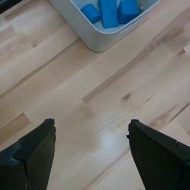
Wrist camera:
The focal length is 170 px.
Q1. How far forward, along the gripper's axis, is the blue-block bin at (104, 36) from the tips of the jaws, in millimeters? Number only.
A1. 171

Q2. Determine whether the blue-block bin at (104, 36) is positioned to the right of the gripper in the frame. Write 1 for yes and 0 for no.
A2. 1

